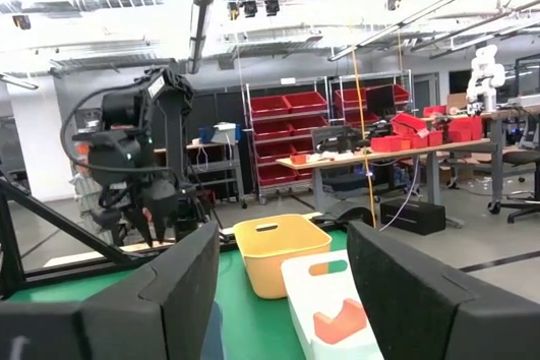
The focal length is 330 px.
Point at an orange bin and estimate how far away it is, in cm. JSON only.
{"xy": [280, 238], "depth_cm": 65.4}
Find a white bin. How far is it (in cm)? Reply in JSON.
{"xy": [317, 293], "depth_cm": 42.6}
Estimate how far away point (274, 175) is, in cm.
365.8
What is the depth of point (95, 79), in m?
4.983
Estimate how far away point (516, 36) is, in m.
5.107
